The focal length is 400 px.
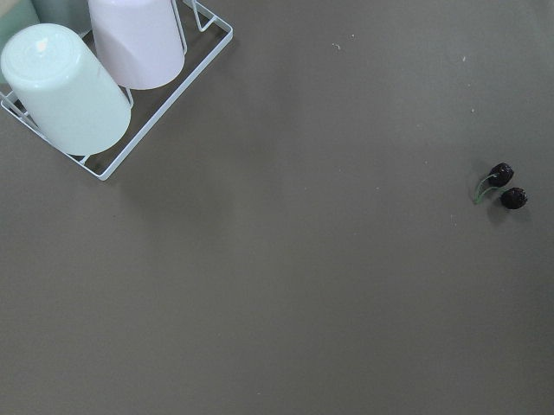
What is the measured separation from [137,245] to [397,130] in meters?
0.320

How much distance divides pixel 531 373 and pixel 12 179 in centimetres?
58.5

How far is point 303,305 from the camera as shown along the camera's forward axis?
41.9 centimetres

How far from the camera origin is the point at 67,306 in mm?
390

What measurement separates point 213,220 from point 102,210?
113 millimetres

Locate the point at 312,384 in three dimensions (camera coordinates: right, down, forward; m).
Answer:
(0.036, 0.175, 0.403)

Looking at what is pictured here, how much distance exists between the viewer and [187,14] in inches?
18.59

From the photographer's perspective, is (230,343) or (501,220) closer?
(230,343)

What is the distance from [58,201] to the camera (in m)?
0.410

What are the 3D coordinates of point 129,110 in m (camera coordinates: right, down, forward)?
(-0.129, -0.087, 0.351)

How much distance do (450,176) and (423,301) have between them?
0.490 feet

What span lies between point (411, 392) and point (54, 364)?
0.353 m

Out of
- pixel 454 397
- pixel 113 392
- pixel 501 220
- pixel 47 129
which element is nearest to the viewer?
pixel 47 129

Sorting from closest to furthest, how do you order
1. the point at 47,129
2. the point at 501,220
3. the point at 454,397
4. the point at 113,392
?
the point at 47,129
the point at 113,392
the point at 454,397
the point at 501,220

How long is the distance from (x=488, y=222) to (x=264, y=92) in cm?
30.0

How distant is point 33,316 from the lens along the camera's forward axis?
0.385 m

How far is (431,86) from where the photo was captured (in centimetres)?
49.5

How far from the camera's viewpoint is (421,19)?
0.515 m

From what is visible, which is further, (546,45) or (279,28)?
(546,45)

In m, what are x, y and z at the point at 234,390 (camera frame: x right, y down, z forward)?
(-0.042, 0.177, 0.393)

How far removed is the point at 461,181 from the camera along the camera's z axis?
473mm

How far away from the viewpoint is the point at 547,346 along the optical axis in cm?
44.3

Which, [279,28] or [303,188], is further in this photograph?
[279,28]
